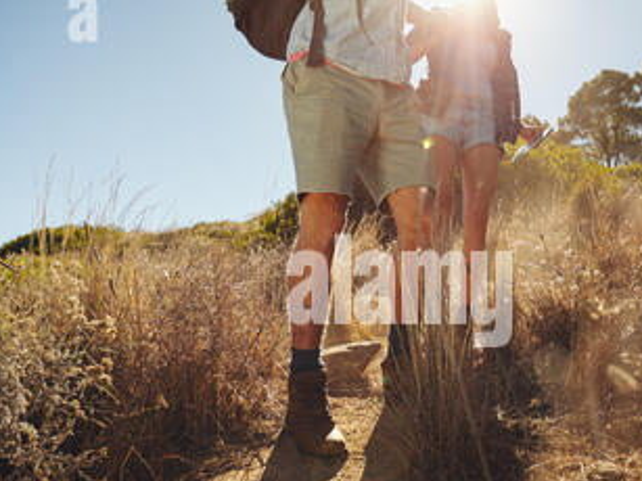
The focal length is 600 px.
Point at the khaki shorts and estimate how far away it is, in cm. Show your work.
Pixel: (354, 132)
Endpoints: (283, 82), (431, 180)
Apparent size = √((431 - 283)² + (180 - 82)²) = 178 px
Actual size ≈ 43.2 cm
Depth = focal length · actual size / apparent size = 600 · 43.2 / 178 = 145.6 cm
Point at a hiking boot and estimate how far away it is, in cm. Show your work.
Pixel: (312, 417)
Endpoints: (300, 373), (323, 456)
Apparent size = √((323 - 300)² + (456 - 373)²) = 86 px
Actual size ≈ 20.8 cm
Depth = focal length · actual size / apparent size = 600 · 20.8 / 86 = 145.1 cm
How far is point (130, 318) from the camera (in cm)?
159.4
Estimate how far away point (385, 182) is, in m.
1.576
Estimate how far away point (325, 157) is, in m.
1.423
